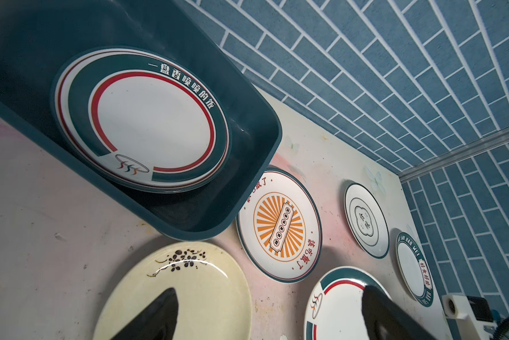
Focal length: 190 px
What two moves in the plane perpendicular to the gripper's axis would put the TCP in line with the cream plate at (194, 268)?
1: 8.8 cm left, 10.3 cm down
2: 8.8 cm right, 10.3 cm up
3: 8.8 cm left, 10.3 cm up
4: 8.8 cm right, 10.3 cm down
1
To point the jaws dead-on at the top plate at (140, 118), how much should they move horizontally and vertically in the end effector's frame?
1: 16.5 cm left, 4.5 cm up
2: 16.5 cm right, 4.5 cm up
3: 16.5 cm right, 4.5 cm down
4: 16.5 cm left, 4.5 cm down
1
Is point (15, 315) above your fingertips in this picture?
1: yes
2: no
2
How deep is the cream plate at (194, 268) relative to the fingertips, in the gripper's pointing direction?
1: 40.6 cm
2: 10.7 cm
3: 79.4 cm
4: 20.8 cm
2
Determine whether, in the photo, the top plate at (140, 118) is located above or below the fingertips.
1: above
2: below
1
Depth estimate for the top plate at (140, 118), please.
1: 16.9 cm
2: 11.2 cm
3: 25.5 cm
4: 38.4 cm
3
